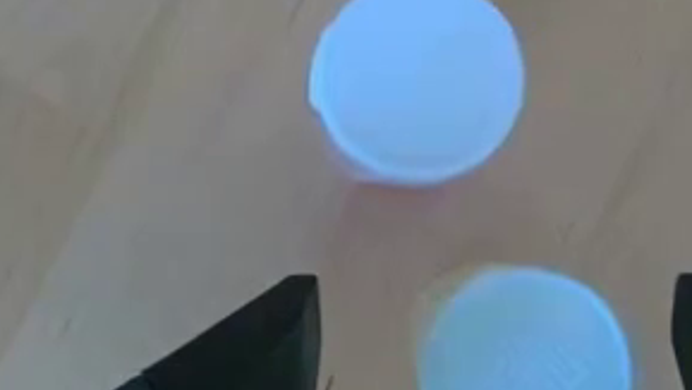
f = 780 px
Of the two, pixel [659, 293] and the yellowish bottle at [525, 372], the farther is pixel [659, 293].
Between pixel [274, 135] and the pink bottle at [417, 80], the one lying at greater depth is pixel [274, 135].
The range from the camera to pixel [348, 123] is 9.5 centimetres.
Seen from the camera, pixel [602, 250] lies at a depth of 15.4 centimetres.
